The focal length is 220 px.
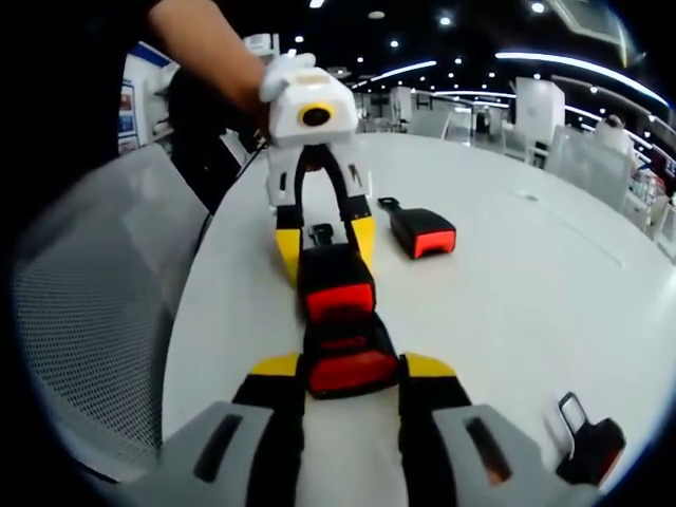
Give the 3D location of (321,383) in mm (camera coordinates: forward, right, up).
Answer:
(98, -12, -62)

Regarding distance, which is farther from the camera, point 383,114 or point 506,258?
point 383,114

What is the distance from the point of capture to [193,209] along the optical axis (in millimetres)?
323

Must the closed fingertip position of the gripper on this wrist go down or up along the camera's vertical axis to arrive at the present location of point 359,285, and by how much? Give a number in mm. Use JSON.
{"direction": "up", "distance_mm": 45}

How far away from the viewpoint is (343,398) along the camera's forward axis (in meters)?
0.109

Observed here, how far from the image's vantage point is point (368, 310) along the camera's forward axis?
0.140 m

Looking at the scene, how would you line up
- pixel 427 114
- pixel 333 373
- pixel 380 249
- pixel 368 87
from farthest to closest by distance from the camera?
pixel 368 87, pixel 427 114, pixel 380 249, pixel 333 373

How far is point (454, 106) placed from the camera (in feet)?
13.860

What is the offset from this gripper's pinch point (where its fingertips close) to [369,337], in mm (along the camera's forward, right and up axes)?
(-12, 8, 20)

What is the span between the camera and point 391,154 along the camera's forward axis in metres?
0.672

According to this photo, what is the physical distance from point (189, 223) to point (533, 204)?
0.632 meters

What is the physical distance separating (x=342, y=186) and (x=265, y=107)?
0.391 ft

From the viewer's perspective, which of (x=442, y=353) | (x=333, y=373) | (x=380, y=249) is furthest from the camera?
(x=380, y=249)

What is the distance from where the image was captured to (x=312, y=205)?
1.109 ft

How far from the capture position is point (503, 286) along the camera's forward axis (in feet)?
0.535

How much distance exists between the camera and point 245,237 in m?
0.275

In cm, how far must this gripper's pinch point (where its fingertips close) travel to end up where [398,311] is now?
5.3

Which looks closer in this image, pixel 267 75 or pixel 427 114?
pixel 267 75

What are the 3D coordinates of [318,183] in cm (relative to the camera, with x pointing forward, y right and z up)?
(43.6, -5.5, 15.5)

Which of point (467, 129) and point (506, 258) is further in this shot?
point (467, 129)

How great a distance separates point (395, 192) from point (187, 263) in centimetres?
34.3

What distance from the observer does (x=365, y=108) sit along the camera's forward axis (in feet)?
16.618

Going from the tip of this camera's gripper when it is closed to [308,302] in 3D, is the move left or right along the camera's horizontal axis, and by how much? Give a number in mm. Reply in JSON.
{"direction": "left", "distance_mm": 27}

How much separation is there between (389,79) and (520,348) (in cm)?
666.7

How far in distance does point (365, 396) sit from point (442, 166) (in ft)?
1.921

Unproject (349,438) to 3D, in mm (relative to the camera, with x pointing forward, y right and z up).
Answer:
(89, 2, -93)

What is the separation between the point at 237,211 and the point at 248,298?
240 mm
